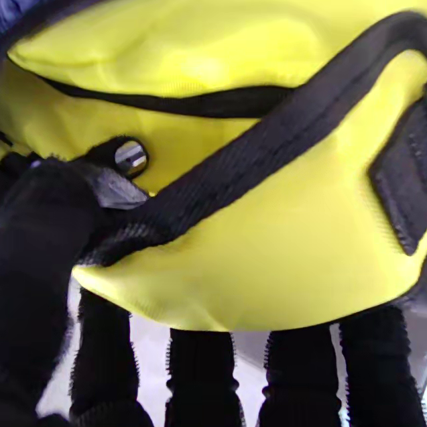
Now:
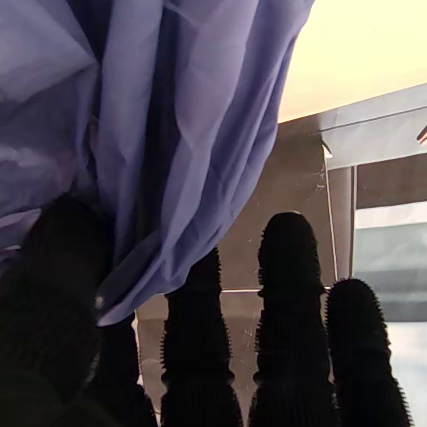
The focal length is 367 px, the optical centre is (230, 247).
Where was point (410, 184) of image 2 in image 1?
out of view
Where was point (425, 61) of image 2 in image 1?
out of view
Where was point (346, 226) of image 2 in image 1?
out of view
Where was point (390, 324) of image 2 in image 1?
out of view
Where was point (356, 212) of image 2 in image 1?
out of view
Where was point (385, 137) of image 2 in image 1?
out of view
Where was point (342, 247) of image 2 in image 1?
out of view
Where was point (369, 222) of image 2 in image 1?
out of view
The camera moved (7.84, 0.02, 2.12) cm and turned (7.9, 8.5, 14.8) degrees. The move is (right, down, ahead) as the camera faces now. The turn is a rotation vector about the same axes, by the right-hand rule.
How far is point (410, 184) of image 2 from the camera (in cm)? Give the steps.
Match in image 1: out of view, so can't triangulate
Depth by eye ≈ 43.1 cm
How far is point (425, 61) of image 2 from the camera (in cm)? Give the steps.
Match in image 1: out of view, so can't triangulate
Depth by eye ≈ 36.6 cm
